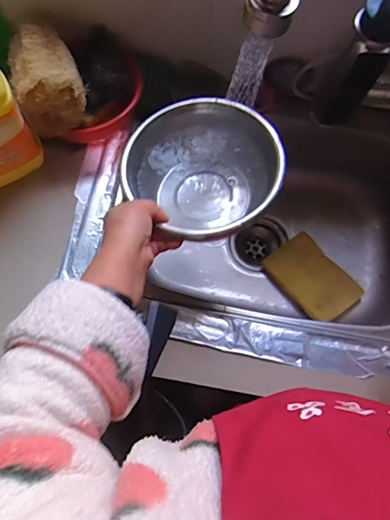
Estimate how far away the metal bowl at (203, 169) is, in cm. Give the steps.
Edge pixels: (119, 169), (285, 169)
Real size ≈ 21.3 cm
Size in pixels = 285 − 119 = 166 px
Focal length ≈ 420 px
Distance = focal length × real size / size in pixels = 420 × 21.3 / 166 = 53.9 cm
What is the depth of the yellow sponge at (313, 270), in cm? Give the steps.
Edge pixels: (279, 246), (345, 312)
Real size ≈ 16.1 cm
Size in pixels = √((345 − 279)² + (312 − 246)²) = 93 px
Distance = focal length × real size / size in pixels = 420 × 16.1 / 93 = 72.7 cm
